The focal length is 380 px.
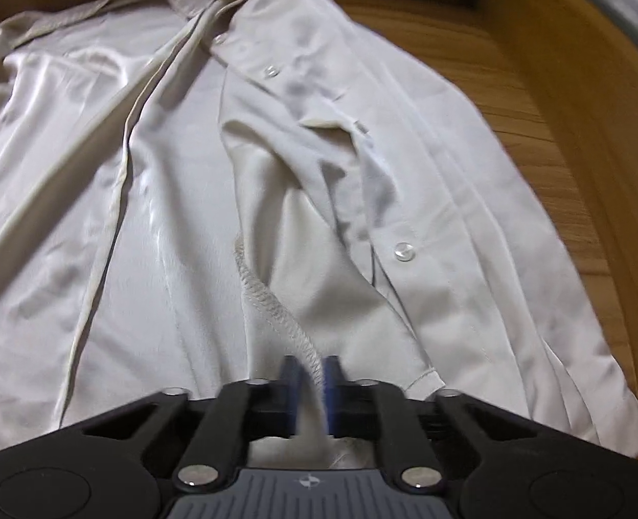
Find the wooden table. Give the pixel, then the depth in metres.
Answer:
[550, 145], 0.265 metres

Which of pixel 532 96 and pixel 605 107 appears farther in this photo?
pixel 532 96

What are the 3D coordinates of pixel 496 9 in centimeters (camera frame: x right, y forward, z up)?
(20.4, 33.4, 28.8)

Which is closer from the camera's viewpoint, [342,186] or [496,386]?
[496,386]

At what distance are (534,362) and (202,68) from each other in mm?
308

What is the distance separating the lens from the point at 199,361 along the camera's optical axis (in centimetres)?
16.3

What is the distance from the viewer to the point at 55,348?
0.16 metres

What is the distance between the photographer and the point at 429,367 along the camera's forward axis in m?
0.15

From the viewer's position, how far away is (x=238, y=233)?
0.20 meters

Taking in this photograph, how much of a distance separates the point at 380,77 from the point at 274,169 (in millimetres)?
126

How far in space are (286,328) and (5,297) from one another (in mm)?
175

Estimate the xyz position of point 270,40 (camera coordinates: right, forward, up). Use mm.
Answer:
(-39, 282, 185)

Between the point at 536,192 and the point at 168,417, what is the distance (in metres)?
0.26

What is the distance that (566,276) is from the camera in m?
0.20

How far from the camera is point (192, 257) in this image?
7.47 inches

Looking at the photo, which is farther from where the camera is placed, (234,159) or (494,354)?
(234,159)

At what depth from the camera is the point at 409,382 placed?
14.5 cm

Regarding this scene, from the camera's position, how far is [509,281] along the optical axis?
19.1 cm
